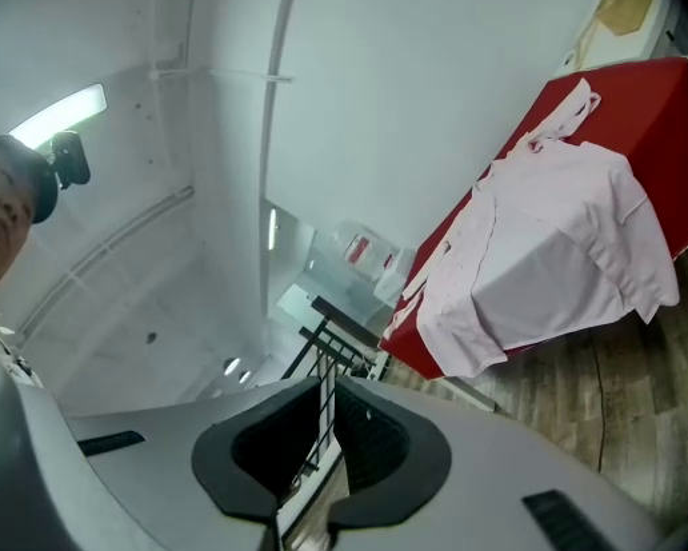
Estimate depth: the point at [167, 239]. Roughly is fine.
2298 millimeters
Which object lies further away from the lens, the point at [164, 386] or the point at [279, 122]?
The point at [164, 386]
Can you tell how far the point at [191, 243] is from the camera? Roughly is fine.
2790 millimeters
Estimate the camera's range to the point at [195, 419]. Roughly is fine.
52 millimeters
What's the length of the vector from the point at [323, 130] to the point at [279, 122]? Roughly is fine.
369 millimeters
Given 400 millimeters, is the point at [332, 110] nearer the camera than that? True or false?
False
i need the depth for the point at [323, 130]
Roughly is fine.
1096 millimeters
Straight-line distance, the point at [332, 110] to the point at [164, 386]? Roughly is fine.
6067 millimeters
